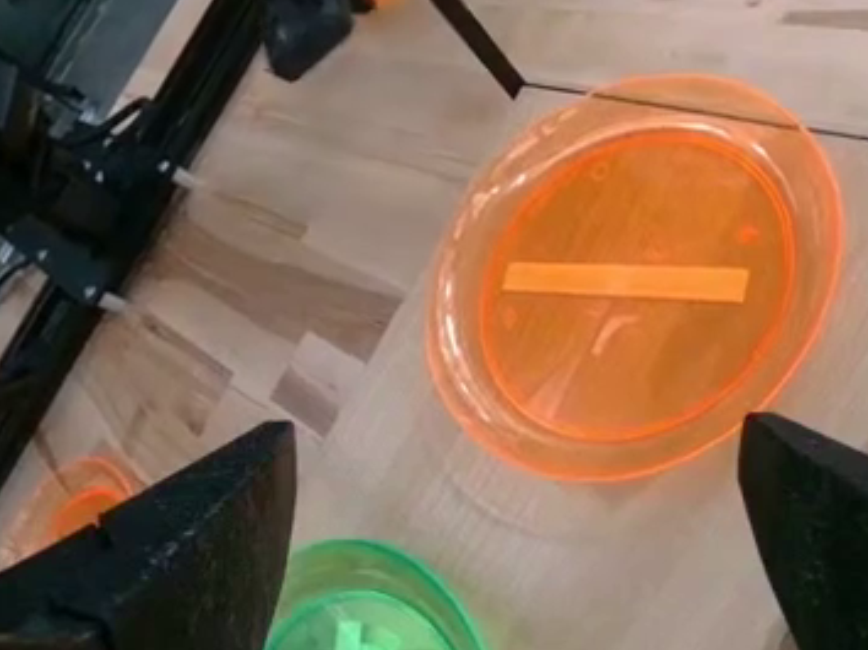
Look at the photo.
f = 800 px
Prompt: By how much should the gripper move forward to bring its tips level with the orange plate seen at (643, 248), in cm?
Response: 18.9 centimeters

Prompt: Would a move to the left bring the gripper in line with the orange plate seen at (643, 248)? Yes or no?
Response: No

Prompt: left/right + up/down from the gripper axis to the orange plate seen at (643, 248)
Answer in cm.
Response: Right by 6.2 centimeters, down by 2.4 centimeters

